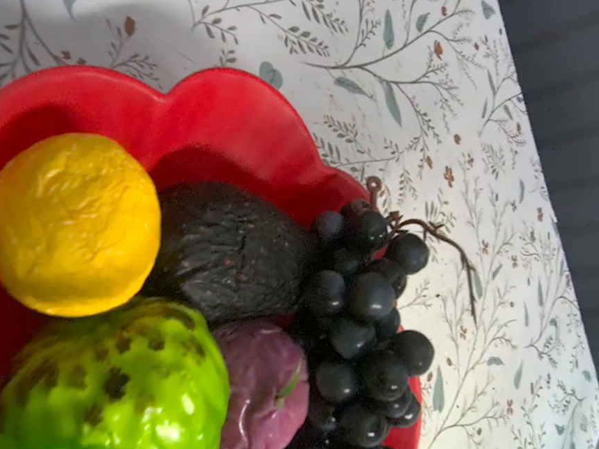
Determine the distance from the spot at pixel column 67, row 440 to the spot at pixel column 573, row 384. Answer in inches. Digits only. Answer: 23.9
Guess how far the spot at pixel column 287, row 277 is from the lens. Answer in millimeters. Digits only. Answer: 198
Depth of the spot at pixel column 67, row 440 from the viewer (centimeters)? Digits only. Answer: 11.7
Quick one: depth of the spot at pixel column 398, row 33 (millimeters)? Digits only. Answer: 398
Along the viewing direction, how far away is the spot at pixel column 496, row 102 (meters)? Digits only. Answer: 0.520
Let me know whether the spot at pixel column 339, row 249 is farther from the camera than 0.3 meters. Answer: Nope.
